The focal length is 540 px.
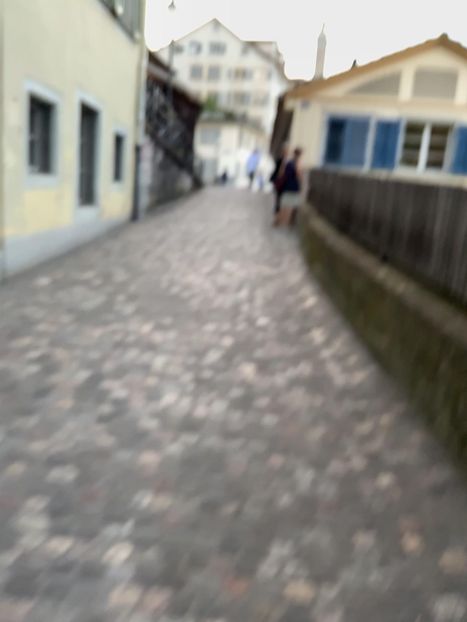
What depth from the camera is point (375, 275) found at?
12.6 feet

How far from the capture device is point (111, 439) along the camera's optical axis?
102 inches

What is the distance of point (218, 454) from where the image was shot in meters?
2.58

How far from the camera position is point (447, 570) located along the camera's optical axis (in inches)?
76.8

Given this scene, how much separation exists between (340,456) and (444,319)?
91 centimetres

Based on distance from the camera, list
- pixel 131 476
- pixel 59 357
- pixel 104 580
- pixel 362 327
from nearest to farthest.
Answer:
pixel 104 580 < pixel 131 476 < pixel 59 357 < pixel 362 327

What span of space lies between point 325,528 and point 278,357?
1881mm

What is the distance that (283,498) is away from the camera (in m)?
2.30

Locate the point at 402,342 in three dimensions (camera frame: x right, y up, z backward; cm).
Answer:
(104, -19, -333)

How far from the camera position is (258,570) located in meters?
1.88

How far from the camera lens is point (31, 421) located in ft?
8.76

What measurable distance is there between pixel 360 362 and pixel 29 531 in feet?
8.44

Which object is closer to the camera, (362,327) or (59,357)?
(59,357)

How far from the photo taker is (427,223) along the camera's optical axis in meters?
3.31

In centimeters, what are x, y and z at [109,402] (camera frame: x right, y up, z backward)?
(-68, -50, -297)

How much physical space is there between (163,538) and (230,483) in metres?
0.46

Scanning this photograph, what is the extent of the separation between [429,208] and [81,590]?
275 centimetres

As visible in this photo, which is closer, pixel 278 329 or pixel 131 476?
pixel 131 476

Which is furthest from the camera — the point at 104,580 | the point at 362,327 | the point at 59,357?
the point at 362,327

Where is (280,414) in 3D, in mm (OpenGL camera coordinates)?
(267, -585, -3056)

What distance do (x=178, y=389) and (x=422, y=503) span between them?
1.51 metres

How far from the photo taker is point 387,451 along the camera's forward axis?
2.71 metres
